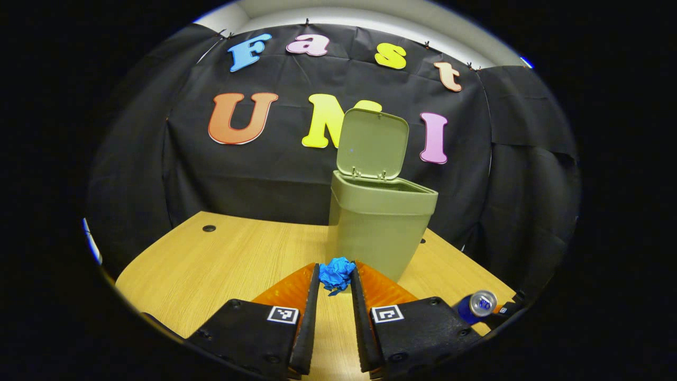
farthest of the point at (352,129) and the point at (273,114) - the point at (273,114)
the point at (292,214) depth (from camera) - 68.1 cm
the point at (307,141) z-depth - 64.8 cm
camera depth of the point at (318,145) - 66.0 cm
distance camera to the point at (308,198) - 67.7 cm
